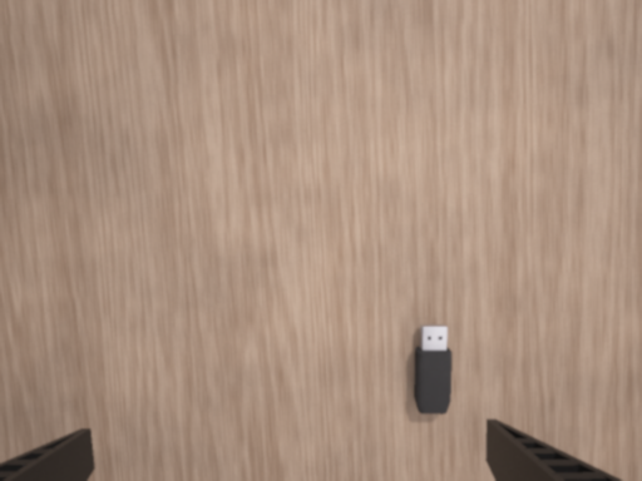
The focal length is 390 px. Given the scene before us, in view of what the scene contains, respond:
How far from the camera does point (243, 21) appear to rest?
18.5cm

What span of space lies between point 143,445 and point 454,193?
0.671 ft

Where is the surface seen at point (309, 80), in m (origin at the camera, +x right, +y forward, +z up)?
(-0.006, 0.187, 0.077)

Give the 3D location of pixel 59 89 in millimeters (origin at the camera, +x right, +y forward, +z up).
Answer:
(-126, 188, 73)

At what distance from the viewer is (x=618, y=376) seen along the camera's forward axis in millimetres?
198

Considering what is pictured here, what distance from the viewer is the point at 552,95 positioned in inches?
7.35

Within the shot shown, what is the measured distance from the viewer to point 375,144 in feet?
0.62

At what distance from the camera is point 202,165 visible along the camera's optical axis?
0.19 metres

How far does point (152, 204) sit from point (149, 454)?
130 mm

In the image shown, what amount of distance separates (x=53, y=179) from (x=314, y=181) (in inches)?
5.05

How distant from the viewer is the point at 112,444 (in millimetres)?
203

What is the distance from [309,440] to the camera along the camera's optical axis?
7.95 inches

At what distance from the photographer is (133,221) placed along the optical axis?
7.59 inches

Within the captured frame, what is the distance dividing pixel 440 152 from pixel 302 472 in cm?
17.8

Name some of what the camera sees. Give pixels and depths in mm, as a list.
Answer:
- plug [433, 371]: 189 mm
